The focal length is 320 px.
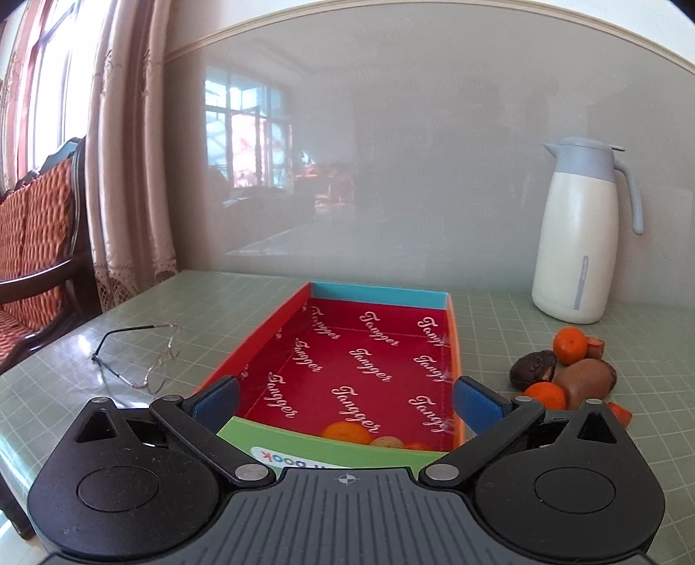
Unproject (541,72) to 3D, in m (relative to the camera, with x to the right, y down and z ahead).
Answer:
(0.318, -0.375, 0.362)

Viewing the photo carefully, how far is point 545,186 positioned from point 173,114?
763mm

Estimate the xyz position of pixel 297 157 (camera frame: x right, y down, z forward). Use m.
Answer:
(-0.090, -0.258, 0.540)

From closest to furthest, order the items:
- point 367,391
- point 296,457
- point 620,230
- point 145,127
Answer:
point 296,457 < point 367,391 < point 620,230 < point 145,127

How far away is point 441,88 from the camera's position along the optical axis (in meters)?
0.429

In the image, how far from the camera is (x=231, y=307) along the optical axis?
1.474 ft

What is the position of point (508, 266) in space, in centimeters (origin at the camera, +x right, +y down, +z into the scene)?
(27.1, -5.8, 50.1)

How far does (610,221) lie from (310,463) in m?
0.451

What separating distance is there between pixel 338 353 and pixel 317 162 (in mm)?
362

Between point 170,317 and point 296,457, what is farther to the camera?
point 170,317

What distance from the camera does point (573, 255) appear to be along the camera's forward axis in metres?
0.350

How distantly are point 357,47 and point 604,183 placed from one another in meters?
0.446

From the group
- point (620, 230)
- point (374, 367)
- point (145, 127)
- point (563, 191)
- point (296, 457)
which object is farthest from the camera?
point (145, 127)

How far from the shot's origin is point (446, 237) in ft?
1.700

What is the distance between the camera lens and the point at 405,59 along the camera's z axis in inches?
16.72

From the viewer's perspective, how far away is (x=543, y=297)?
0.404 metres

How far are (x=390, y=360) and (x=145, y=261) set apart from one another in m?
0.596

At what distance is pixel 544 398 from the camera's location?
206mm

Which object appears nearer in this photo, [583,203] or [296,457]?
[296,457]

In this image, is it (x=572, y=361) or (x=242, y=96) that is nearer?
(x=572, y=361)

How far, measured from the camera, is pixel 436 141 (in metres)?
0.466

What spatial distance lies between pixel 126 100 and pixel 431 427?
30.77 inches

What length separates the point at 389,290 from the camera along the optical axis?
35.9cm
